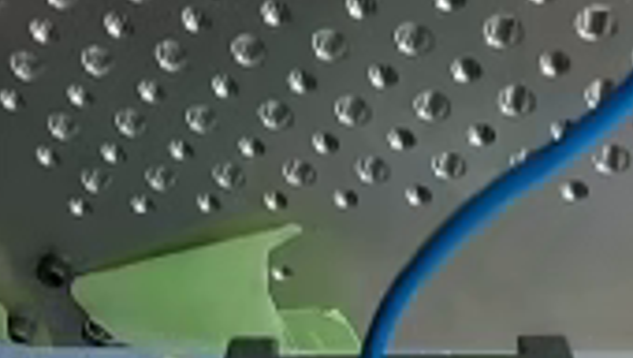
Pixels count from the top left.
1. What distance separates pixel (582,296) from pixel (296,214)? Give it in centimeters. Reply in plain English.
The estimated distance from pixel (296,214) to pixel (582,296) is 8.4 cm.
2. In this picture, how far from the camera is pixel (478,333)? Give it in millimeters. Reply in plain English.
The range from the camera to pixel (478,333) is 334 mm.
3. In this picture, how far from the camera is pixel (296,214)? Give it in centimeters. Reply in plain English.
The estimated depth of pixel (296,214) from the camera is 31.1 cm.
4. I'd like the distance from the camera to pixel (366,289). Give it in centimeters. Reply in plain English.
The range from the camera to pixel (366,289) is 33.0 cm.
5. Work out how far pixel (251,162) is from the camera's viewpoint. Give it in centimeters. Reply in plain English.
Pixel (251,162) is at a depth of 30.0 cm.
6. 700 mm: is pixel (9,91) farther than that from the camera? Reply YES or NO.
NO
